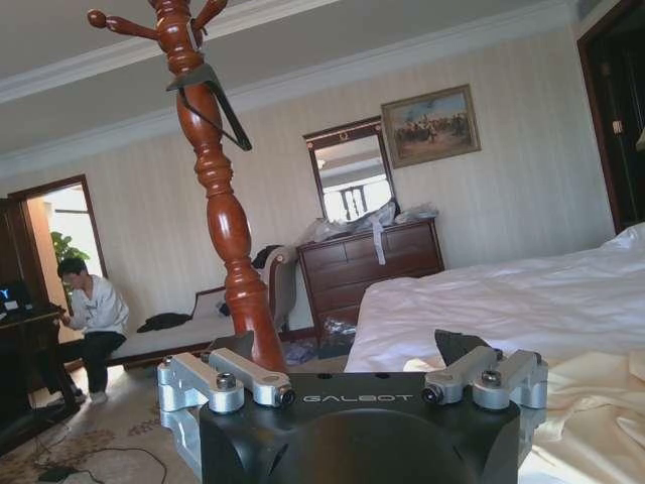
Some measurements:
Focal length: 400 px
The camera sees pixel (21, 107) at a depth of 3.22 m.
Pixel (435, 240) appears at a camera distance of 3.24 m.
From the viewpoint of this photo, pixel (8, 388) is 2.72 m away.
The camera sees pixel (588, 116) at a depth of 3.48 m.
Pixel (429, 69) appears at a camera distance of 3.63 m.
